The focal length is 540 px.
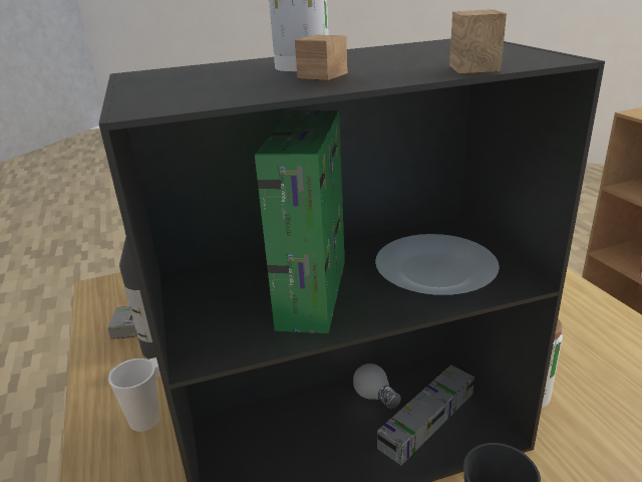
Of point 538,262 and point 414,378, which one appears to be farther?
point 414,378

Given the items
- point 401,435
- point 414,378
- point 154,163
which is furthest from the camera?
point 414,378

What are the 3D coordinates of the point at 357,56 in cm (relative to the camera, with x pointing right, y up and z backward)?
(4.2, 21.2, -62.2)

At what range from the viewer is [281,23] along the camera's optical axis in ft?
1.783

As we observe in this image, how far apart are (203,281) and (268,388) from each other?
25.6cm

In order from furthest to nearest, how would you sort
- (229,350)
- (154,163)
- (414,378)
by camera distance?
(414,378) → (154,163) → (229,350)

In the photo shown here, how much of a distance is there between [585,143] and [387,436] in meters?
0.453

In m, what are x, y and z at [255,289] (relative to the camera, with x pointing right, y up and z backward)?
(-0.083, -0.061, -0.681)

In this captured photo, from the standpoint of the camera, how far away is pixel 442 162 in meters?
0.783

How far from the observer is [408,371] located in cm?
91.7

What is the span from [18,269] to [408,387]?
234.8 cm

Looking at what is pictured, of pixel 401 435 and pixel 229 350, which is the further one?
pixel 401 435

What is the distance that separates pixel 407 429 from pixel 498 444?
0.147 m

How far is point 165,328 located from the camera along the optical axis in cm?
61.7

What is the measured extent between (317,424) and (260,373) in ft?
0.388

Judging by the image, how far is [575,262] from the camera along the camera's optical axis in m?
2.389

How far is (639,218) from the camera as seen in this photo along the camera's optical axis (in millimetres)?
1639

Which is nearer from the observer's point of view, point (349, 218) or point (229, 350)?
point (229, 350)

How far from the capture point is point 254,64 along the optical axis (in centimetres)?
61.1

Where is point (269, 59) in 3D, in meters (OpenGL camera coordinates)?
(-0.061, 0.213, -0.636)

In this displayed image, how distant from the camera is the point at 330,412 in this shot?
0.843 metres

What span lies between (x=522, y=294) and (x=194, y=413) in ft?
1.724

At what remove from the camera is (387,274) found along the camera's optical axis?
2.195 ft
